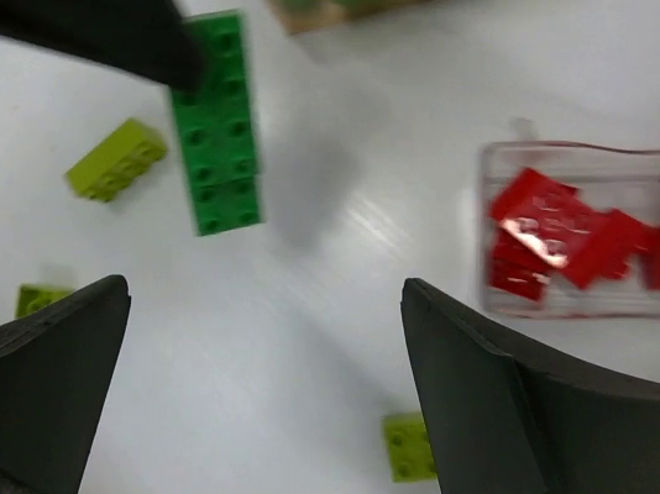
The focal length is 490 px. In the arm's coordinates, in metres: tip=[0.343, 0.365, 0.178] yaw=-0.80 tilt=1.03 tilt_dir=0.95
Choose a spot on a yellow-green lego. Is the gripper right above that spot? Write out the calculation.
Yellow-green lego: pixel (124, 156)
Where the gripper would land: (346, 289)
Error right in the image ~ -0.137 m
Error up in the image ~ 0.086 m
Image right, in the arm's axes = (cos(yaw), sin(yaw)) = (cos(-0.80), sin(-0.80)) = (0.697, -0.717)
Image up, in the arm's axes = (-sin(yaw), cos(yaw)) = (0.717, 0.697)
Move = error right * image right + error up * image up = -0.137 * (0.697, -0.717) + 0.086 * (0.717, 0.697) = (-0.034, 0.158) m
Goal = tip + move = (0.343, 0.365) + (-0.034, 0.158) = (0.309, 0.523) m
Length of the move = sqrt((-0.034)**2 + 0.158**2) = 0.162 m
Lined up (within 0.02 m)? 0.162 >= 0.02, so no
